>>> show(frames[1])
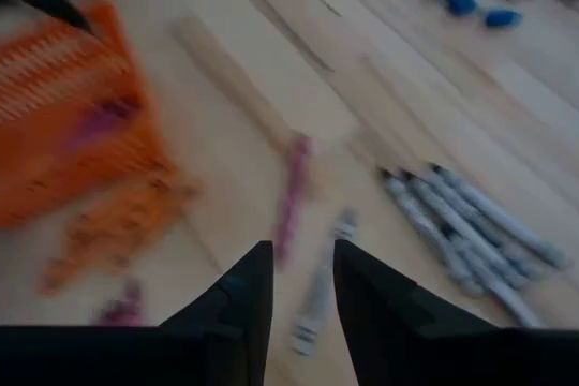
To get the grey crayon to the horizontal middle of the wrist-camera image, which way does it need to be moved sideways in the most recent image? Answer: left
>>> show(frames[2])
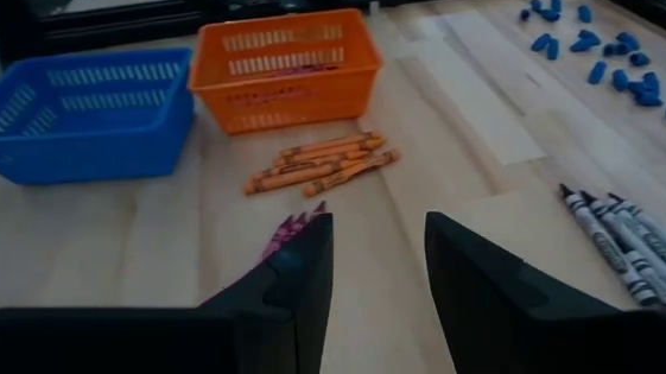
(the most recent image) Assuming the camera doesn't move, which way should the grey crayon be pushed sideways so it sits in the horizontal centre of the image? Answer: left
